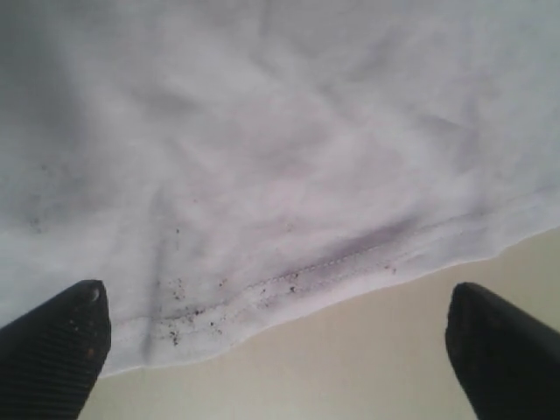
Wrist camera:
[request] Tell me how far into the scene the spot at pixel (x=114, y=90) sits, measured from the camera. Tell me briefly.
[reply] Looks like 14.6 cm.
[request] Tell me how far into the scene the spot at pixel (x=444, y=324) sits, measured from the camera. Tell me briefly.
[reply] Looks like 20.4 cm.
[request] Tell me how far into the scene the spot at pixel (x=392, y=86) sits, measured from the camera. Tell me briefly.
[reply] Looks like 17.1 cm.
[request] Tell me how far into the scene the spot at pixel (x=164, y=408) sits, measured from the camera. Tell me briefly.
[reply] Looks like 17.6 cm.
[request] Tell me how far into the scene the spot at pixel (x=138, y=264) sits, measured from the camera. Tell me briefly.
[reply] Looks like 16.1 cm.
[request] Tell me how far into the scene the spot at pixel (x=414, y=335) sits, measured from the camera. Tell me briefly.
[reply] Looks like 20.1 cm.
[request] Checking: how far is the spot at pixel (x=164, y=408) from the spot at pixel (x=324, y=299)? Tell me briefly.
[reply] Estimated: 7.8 cm.
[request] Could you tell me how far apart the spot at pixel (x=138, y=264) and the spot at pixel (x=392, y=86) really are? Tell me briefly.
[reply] roughly 11.9 cm
